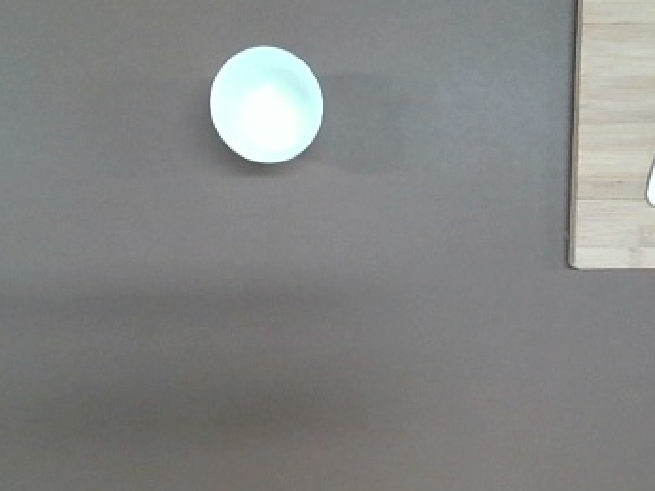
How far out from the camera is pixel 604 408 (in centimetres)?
58.9

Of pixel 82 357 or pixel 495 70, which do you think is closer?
pixel 495 70

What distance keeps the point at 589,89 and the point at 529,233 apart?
0.12 meters

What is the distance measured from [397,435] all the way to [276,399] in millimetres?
106

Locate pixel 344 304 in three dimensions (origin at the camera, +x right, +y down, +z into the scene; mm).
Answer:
(14, 49, 597)

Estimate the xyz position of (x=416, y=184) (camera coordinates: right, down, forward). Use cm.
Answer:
(7.1, -4.8, 58.4)

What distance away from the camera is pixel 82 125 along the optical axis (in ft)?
1.96

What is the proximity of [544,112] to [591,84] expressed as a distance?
0.04m

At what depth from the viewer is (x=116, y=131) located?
597mm

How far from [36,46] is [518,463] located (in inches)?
20.18

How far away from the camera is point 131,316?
1.998 feet

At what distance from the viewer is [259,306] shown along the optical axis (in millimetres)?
601

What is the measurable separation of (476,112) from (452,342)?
185mm

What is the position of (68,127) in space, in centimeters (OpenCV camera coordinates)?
(-20.2, -9.1, 59.9)

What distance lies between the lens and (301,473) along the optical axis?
2.005ft

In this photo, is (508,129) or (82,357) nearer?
(508,129)

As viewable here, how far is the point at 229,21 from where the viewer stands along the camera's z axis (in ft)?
1.92

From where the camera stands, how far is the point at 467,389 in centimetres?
59.6

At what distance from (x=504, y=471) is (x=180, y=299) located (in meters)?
0.31

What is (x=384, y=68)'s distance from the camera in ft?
1.90
